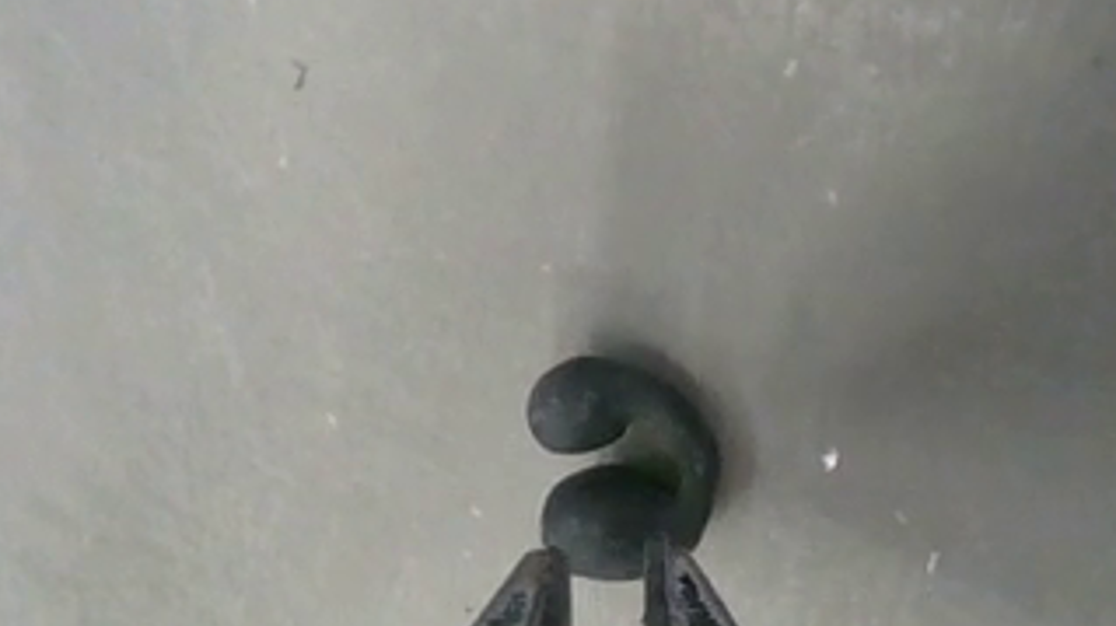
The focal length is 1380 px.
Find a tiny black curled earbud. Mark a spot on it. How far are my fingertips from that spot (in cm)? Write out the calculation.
Where the fingertips would meet: pixel (609, 575), depth ≈ 14.9 cm
Tiny black curled earbud: pixel (592, 403), depth ≈ 16.4 cm
Ahead = object depth − fingertip depth = 16.4 − 14.9 = 1.5 cm
Right of the fingertips ≈ -0.2 cm
Down from the fingertips ≈ -1.8 cm
Straight-line distance = √(ahead² + right² + down²) = √(1.5² + (-0.2)² + (-1.8)²) = 2.4 cm
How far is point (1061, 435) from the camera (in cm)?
13.7
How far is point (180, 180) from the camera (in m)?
0.203
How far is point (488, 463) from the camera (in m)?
0.187
